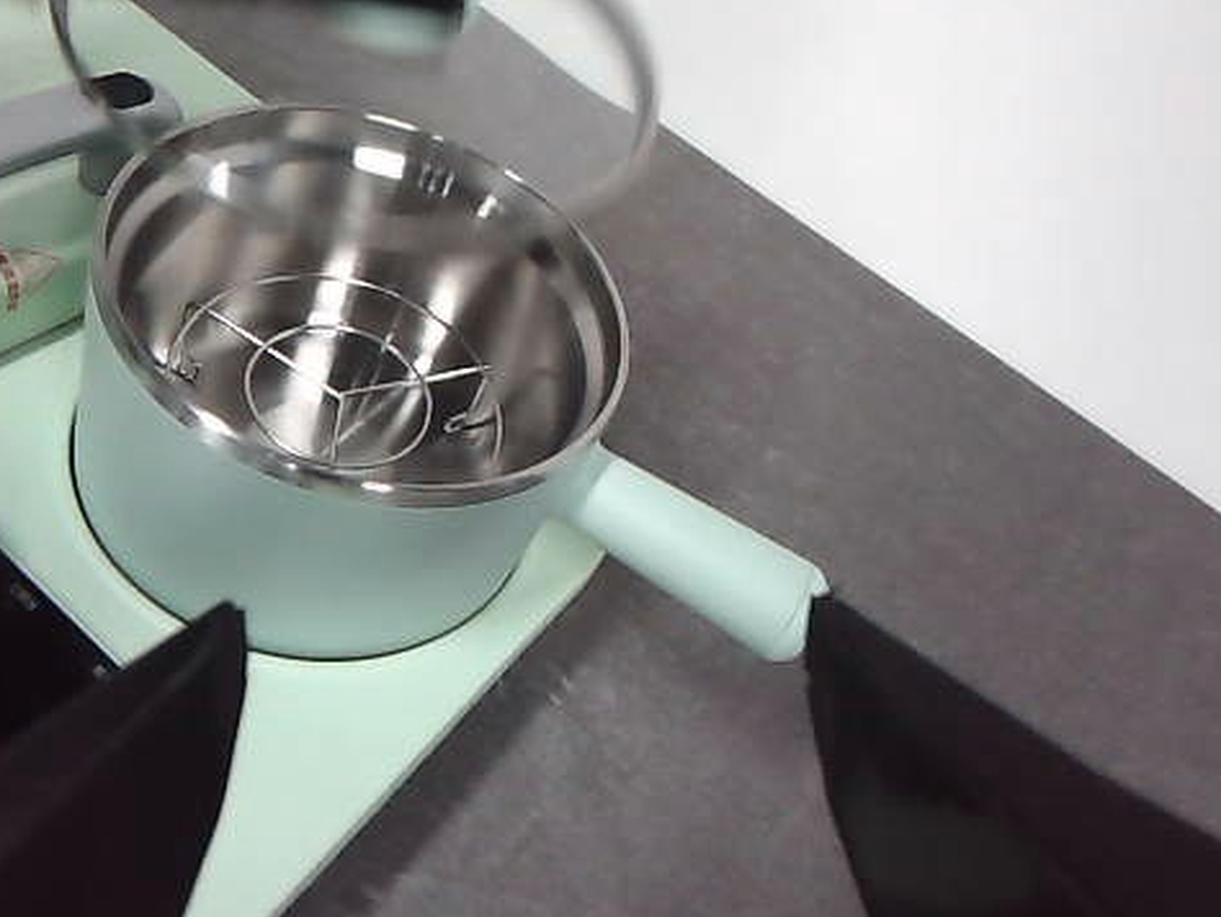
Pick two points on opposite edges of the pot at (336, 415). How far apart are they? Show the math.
Actual size ≈ 15.4 cm
Edge pixels: (447, 630), (450, 143)
Apparent size = √((450 − 447)² + (630 − 143)²) = 487 px
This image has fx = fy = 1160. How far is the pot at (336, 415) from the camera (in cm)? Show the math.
Depth = focal length × actual size ÷ apparent size = 1160 × 15.4 ÷ 487 = 36.7 cm
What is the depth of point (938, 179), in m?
0.65
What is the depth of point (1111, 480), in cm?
62.5
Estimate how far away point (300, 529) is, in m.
0.29
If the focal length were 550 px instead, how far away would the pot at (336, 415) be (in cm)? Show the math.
Depth = focal length × actual size ÷ apparent size = 550 × 15.4 ÷ 487 = 17.4 cm
